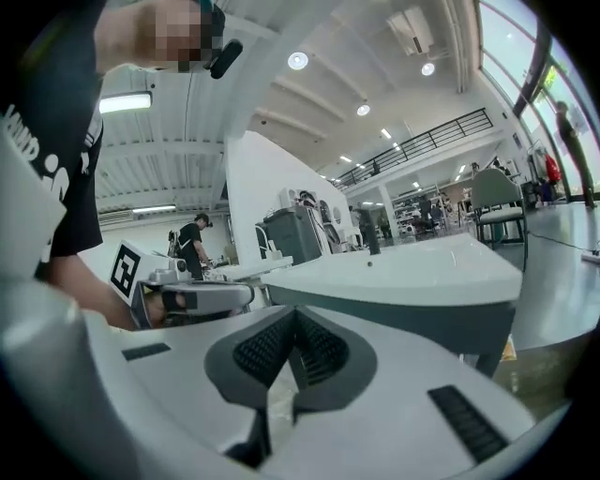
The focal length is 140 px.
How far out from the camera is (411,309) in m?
0.167

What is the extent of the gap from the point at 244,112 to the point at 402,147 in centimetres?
588.9

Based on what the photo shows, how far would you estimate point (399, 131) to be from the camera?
4.844 meters

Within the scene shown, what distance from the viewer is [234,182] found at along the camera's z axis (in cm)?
166.0

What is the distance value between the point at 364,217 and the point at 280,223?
4.113ft

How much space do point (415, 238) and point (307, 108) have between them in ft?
20.316

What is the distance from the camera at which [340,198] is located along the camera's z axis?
455.1 cm

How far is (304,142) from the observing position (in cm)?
632.0

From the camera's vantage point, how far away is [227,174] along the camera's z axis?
1701 millimetres

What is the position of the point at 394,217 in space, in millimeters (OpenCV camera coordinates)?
(3682, -770, 4924)

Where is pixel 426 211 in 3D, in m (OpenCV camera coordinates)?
(3.404, -0.709, 3.054)

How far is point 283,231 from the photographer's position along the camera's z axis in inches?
65.83

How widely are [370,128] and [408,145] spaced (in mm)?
1962

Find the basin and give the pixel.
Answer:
[413,272]

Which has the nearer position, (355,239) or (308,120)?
(355,239)

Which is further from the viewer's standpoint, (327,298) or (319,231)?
(319,231)

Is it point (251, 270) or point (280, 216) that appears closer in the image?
point (251, 270)

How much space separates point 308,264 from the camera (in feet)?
2.159
